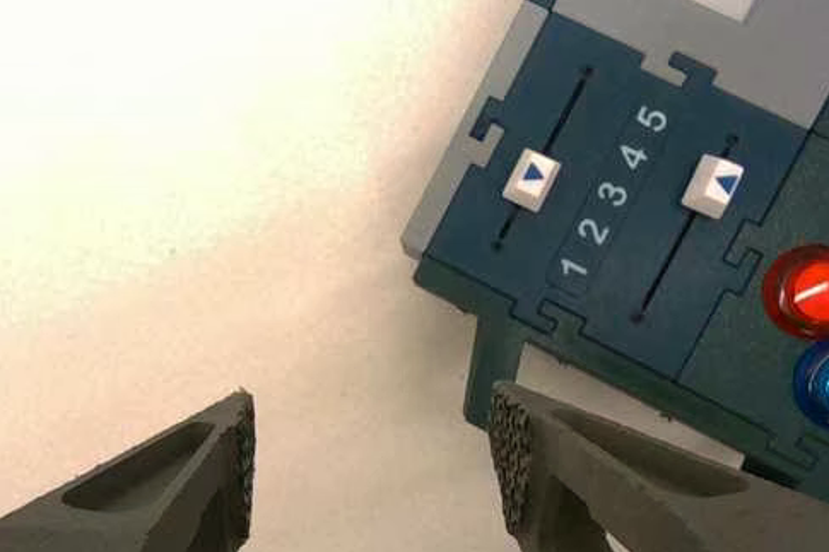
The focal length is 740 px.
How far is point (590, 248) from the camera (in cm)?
26.1
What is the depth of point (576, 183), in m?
0.262
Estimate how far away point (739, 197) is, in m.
0.255
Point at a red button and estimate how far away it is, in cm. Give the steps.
Position in the image: (812, 279)
Endpoints: (815, 245), (815, 337)
Span in pixels = 337 - 245 = 92 px
Real span: about 3.1 cm
Depth = focal length * real span / span in pixels = 740 * 3.1 / 92 = 24.9 cm
